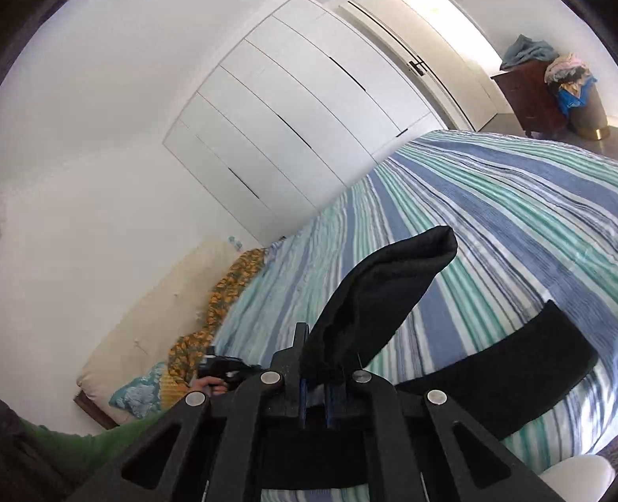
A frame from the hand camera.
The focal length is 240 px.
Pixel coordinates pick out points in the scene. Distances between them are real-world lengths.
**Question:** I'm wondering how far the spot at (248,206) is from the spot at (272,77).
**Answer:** around 1.41 m

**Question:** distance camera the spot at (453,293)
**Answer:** around 0.36 m

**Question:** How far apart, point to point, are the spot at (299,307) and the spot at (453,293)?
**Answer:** around 0.55 m

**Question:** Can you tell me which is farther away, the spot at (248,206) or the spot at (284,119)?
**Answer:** the spot at (248,206)

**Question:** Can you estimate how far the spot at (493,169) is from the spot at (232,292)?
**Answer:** around 1.39 m

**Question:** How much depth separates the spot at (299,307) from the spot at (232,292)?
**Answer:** around 0.56 m

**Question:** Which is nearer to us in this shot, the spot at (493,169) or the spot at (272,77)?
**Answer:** the spot at (493,169)

